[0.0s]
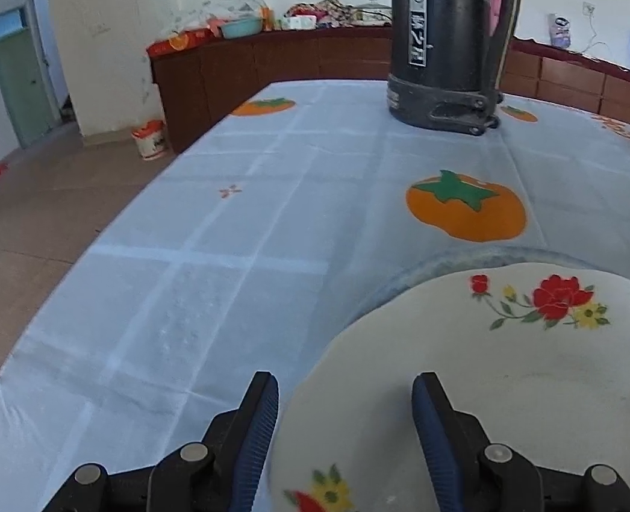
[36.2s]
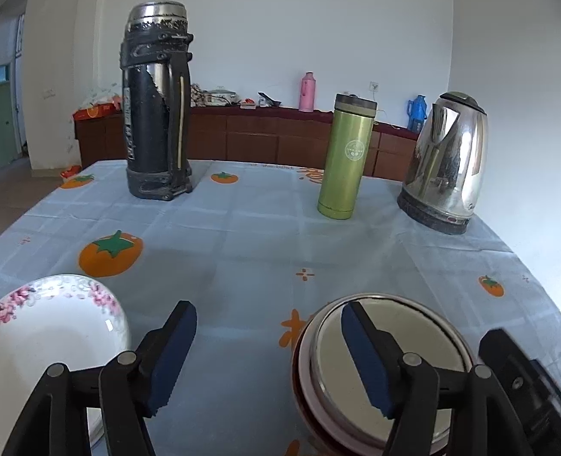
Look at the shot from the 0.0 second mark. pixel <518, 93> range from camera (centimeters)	167.3
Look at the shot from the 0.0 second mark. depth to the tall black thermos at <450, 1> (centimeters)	27.5
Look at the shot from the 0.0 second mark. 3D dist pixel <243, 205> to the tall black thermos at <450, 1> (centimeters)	27.3
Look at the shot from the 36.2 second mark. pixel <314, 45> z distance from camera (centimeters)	191.2
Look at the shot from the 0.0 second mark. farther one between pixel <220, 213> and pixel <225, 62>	pixel <225, 62>
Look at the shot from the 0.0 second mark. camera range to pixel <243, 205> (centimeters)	27.2
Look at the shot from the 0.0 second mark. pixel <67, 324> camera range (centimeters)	19.5
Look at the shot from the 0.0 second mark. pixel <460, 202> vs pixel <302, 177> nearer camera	pixel <460, 202>
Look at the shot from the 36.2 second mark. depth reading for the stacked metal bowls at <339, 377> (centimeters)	11.2
